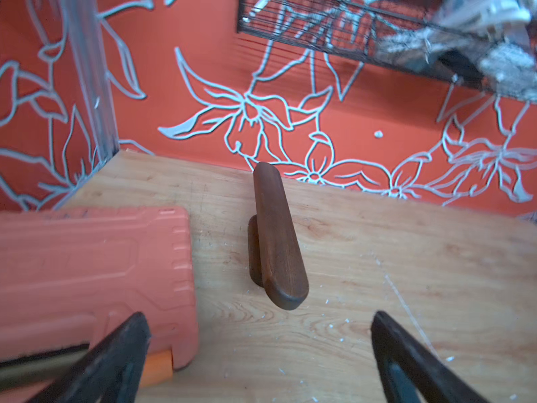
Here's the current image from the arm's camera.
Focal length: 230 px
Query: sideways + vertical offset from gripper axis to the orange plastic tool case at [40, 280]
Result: The gripper should go 8 in left and 3 in down.
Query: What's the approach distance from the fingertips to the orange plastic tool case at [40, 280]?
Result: Around 4 in forward.
